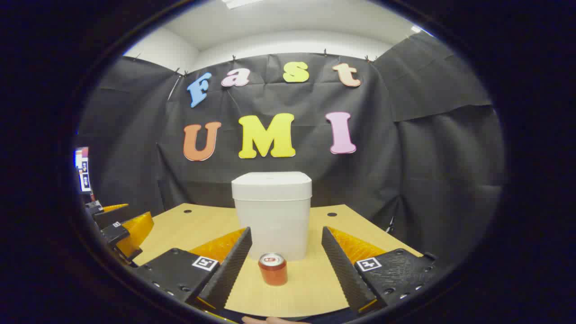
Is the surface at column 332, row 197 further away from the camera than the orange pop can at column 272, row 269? Yes
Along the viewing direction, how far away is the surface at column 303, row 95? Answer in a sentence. From the lens, the surface at column 303, row 95 is about 85.4 cm away.
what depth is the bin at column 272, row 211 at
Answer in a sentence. The bin at column 272, row 211 has a depth from the camera of 33.3 cm.
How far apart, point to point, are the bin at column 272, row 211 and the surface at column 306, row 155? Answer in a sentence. The bin at column 272, row 211 and the surface at column 306, row 155 sit about 57.3 cm from each other.
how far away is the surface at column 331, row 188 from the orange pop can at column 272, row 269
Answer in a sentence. The orange pop can at column 272, row 269 and the surface at column 331, row 188 sit about 70.1 cm from each other.
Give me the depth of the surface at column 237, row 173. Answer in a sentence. The distance between the lens and the surface at column 237, row 173 is 85.5 cm.
